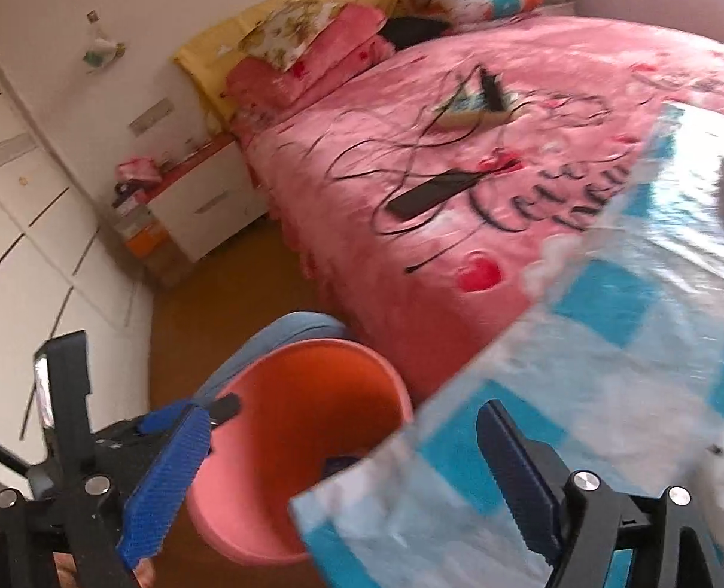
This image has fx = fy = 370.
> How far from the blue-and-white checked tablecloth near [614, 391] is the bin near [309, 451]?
around 384 mm
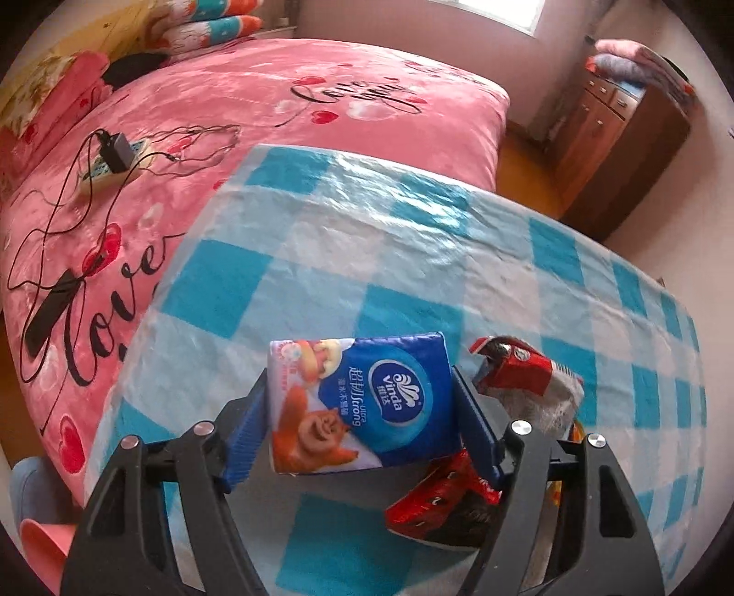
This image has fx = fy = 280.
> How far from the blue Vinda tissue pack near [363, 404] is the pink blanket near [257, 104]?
around 613 mm
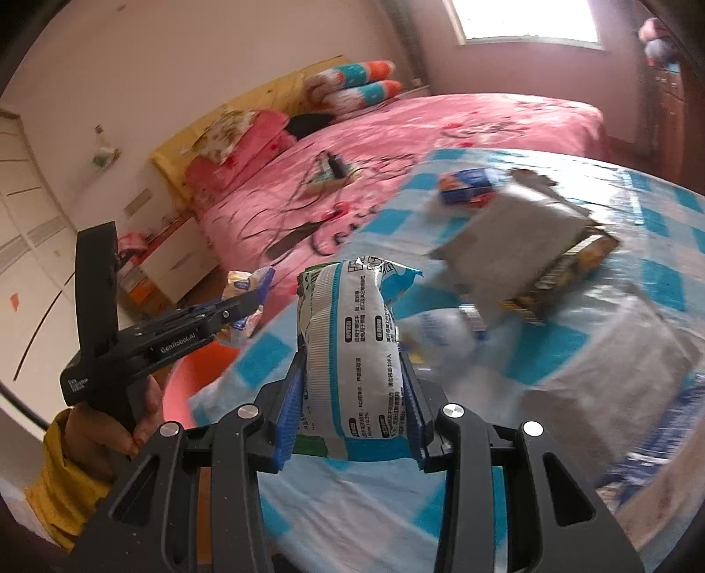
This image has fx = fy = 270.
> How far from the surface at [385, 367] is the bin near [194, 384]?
around 468 mm
